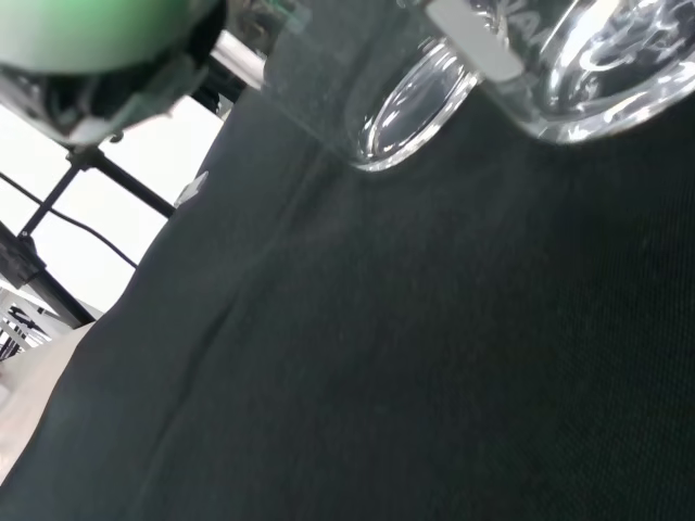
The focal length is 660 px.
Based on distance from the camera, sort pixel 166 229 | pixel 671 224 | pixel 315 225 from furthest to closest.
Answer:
pixel 166 229
pixel 315 225
pixel 671 224

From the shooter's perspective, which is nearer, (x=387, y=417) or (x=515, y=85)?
(x=387, y=417)

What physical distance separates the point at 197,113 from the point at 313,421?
220.4 centimetres

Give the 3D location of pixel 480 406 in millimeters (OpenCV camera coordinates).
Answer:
(23, 25, 116)

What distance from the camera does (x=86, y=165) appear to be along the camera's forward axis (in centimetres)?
70.8

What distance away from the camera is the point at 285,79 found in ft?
0.682

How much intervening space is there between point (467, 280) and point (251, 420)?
0.266 ft

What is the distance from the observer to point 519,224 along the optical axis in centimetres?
13.7

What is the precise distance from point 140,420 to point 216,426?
77 millimetres

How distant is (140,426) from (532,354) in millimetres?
195

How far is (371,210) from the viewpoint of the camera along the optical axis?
0.202 meters

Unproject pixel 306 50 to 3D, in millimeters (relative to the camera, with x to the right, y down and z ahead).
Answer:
(-14, -66, 210)

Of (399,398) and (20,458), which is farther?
(20,458)

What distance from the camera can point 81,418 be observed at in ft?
1.132

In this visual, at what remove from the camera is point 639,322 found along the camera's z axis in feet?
0.325

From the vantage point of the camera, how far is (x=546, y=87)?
0.511ft

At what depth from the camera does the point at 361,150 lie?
0.223 meters

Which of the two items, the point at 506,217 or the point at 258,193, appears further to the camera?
the point at 258,193

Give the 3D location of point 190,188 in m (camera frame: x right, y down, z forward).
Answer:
(-0.115, -0.053, 0.478)

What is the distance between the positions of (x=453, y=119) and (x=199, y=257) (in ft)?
0.624

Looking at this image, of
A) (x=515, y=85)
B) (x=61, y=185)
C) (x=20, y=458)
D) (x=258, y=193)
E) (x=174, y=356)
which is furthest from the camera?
(x=61, y=185)

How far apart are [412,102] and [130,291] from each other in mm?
278

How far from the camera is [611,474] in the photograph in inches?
3.50
